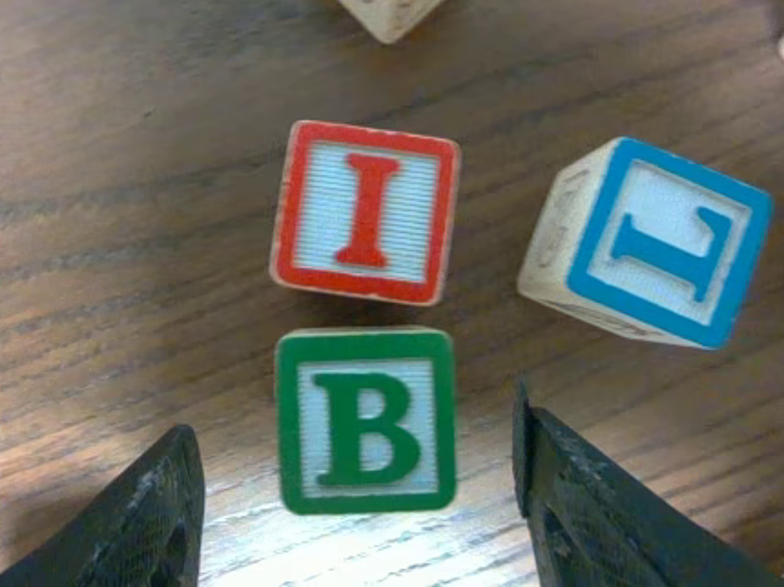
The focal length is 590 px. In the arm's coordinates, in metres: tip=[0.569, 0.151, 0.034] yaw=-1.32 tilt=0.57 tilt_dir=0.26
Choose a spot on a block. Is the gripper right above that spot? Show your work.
Block: at (371, 179)
Where the gripper would land: (345, 467)
Error right in the picture ≈ 0.004 m
Error up in the picture ≈ 0.049 m
Picture right, in the arm's axes = (cos(yaw), sin(yaw)) = (cos(-1.32), sin(-1.32)) = (0.248, -0.969)
Picture up, in the arm's axes = (-sin(yaw), cos(yaw)) = (0.969, 0.248)
Move = error right * picture right + error up * picture up = 0.004 * (0.248, -0.969) + 0.049 * (0.969, 0.248) = (0.048, 0.008) m
Target = tip + move = (0.569, 0.151) + (0.048, 0.008) = (0.617, 0.159) m
Distance to move = sqrt(0.048^2 + 0.008^2) = 0.049 m
Lined up (within 0.02 m)? 0.049 >= 0.02, so no
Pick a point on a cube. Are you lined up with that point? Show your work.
Cube: at (361, 378)
Where the gripper would land: (345, 467)
Error right in the picture ≈ 0.003 m
Error up in the picture ≈ 0.015 m
Picture right, in the arm's axes = (cos(yaw), sin(yaw)) = (cos(-1.32), sin(-1.32)) = (0.248, -0.969)
Picture up, in the arm's axes = (-sin(yaw), cos(yaw)) = (0.969, 0.248)
Move = error right * picture right + error up * picture up = 0.003 * (0.248, -0.969) + 0.015 * (0.969, 0.248) = (0.015, 0.001) m
Target = tip + move = (0.569, 0.151) + (0.015, 0.001) = (0.584, 0.152) m
Distance to move = sqrt(0.015^2 + 0.001^2) = 0.015 m
Lined up (within 0.02 m)? 0.015 < 0.02, so yes
